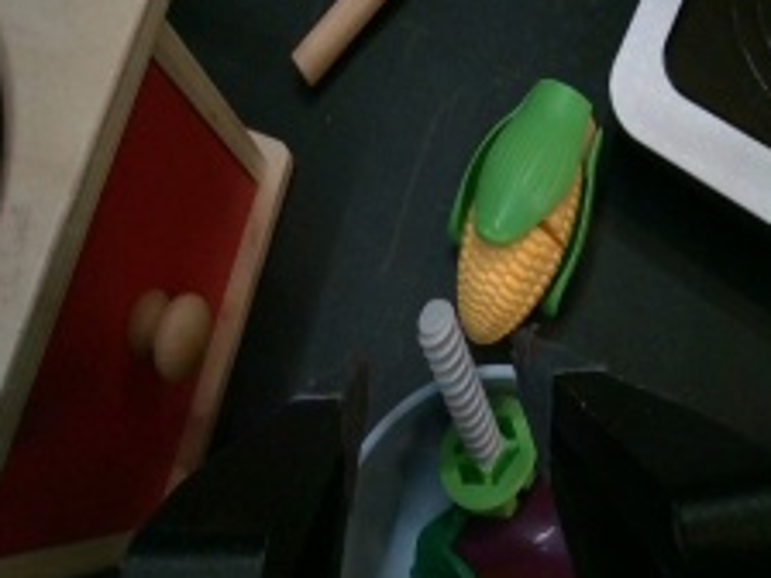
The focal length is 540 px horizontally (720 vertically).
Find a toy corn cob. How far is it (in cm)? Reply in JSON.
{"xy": [521, 215], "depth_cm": 20.2}
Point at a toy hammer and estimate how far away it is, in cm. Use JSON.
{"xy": [356, 18], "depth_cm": 25.9}
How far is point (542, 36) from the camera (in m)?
0.258
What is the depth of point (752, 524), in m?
0.071
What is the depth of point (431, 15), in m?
0.267
